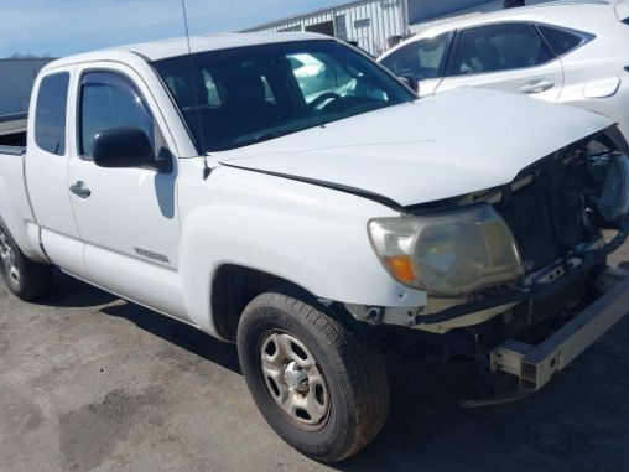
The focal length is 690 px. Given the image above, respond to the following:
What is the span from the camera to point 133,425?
376 cm

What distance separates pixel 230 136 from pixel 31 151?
2005 mm

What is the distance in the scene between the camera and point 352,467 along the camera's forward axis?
315cm

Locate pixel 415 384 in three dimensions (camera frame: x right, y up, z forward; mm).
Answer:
(560, -824, 3787)

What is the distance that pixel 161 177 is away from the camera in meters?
3.55

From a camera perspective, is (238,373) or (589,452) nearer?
(589,452)

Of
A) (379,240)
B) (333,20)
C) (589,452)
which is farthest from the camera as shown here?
(333,20)

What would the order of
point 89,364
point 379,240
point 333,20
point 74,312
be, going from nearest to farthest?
point 379,240 → point 89,364 → point 74,312 → point 333,20

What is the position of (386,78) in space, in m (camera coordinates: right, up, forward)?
(0.47, 1.03, 4.52)

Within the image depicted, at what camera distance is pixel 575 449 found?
309cm

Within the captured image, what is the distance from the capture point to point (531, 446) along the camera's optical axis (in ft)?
10.3

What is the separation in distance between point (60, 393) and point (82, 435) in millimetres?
624

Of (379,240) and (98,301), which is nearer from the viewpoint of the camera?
(379,240)

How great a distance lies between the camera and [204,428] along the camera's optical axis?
363 cm

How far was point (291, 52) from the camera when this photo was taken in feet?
14.2

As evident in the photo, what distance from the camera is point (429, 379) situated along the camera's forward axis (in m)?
3.82

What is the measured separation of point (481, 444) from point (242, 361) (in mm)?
1204

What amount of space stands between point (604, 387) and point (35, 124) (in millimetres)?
4086

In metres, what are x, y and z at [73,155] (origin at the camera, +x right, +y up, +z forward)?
(-1.53, 0.51, 4.37)

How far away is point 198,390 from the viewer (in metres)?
4.02

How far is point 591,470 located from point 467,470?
0.52 m

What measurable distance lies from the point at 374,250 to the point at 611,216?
4.87 feet

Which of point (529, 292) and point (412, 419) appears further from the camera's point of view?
point (412, 419)
